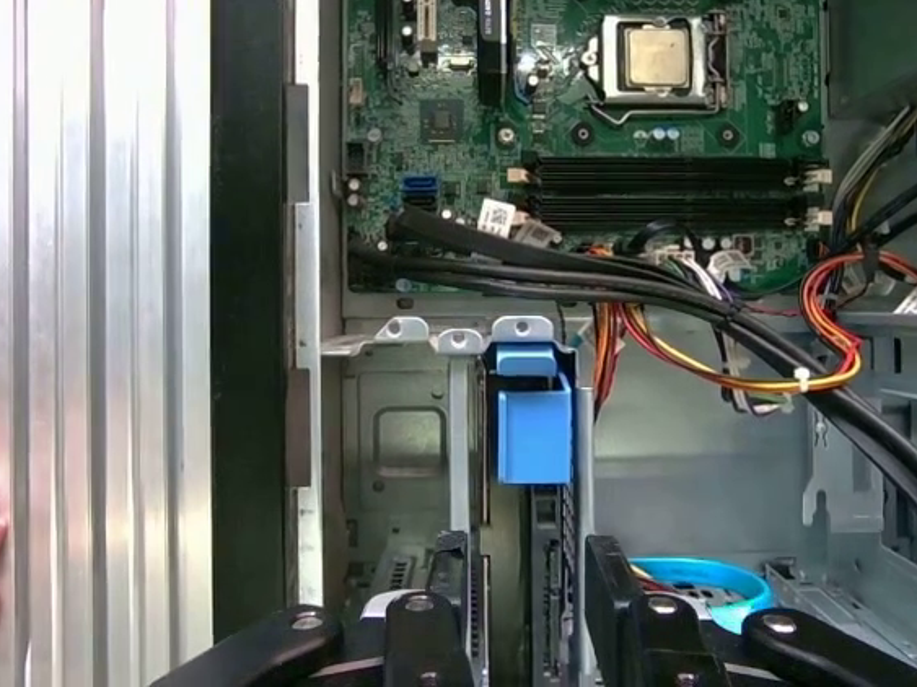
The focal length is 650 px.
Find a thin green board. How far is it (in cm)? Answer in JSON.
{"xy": [774, 26], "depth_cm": 33.3}
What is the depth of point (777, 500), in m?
0.345
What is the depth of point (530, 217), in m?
0.315
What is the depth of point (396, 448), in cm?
33.6
